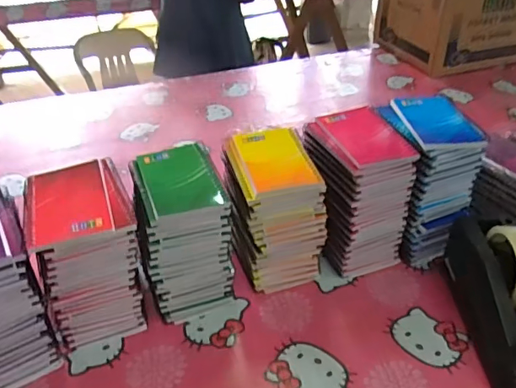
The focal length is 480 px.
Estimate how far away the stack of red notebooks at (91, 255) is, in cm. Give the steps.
Edges: (64, 168), (108, 338)
Physical size ≈ 20.6 cm
Size in the image = sqrt((108 - 64)^2 + (338 - 168)^2) = 176 px
Depth = focal length * physical size / size in the image = 480 * 20.6 / 176 = 56.2 cm
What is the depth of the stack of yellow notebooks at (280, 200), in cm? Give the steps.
Edges: (267, 128), (288, 288)
Physical size ≈ 21.4 cm
Size in the image = sqrt((288 - 267)^2 + (288 - 128)^2) = 161 px
Depth = focal length * physical size / size in the image = 480 * 21.4 / 161 = 63.8 cm
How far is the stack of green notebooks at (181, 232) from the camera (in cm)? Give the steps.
Edges: (173, 147), (195, 316)
Physical size ≈ 21.5 cm
Size in the image = sqrt((195 - 173)^2 + (316 - 147)^2) = 170 px
Depth = focal length * physical size / size in the image = 480 * 21.5 / 170 = 60.7 cm
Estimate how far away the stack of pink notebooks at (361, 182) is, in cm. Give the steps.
Edges: (359, 107), (359, 276)
Physical size ≈ 23.2 cm
Size in the image = 276 - 107 = 169 px
Depth = focal length * physical size / size in the image = 480 * 23.2 / 169 = 65.9 cm
